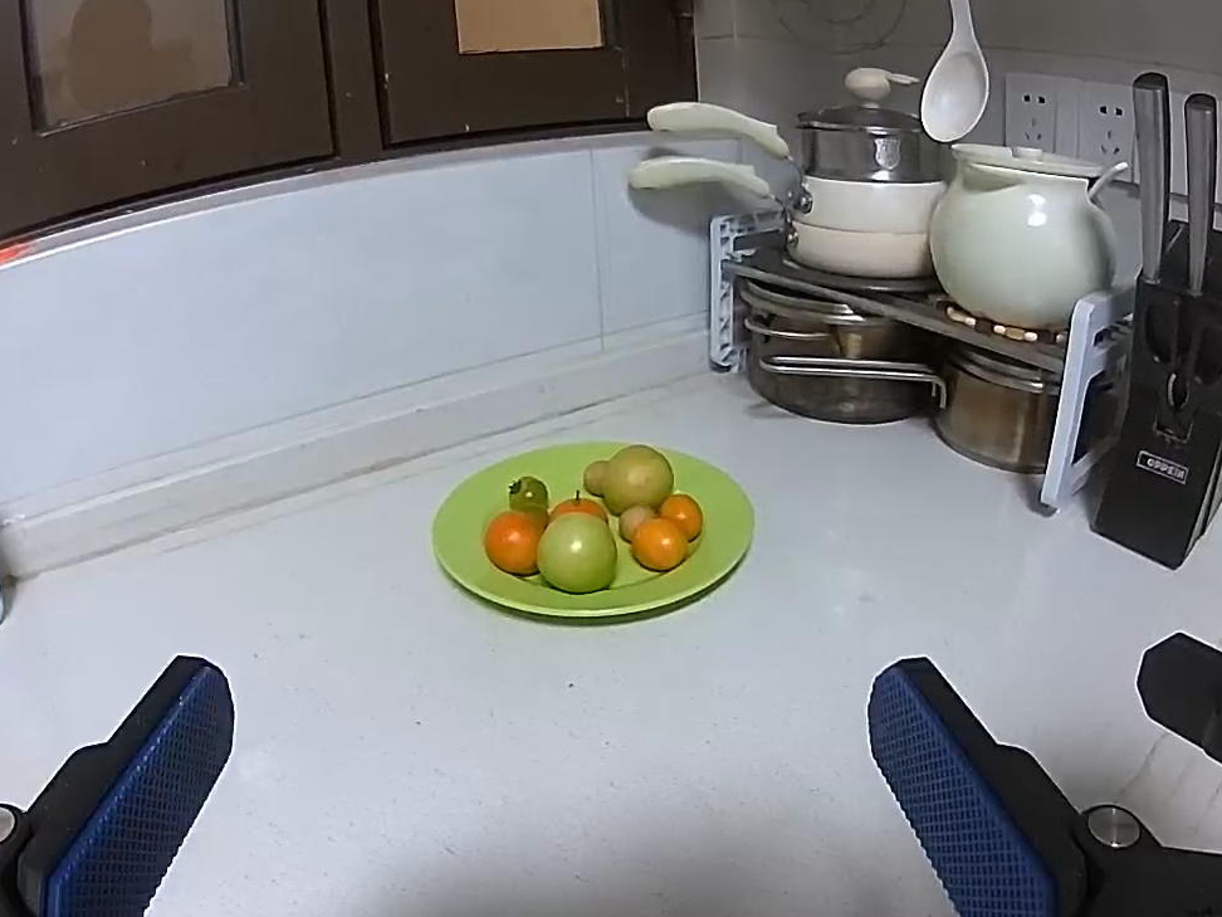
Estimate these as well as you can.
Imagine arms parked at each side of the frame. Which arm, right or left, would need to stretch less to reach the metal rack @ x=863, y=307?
right
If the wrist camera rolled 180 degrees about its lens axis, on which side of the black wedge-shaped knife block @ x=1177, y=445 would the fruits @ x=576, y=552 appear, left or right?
right
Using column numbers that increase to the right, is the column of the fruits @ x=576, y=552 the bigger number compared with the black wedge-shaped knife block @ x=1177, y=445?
no
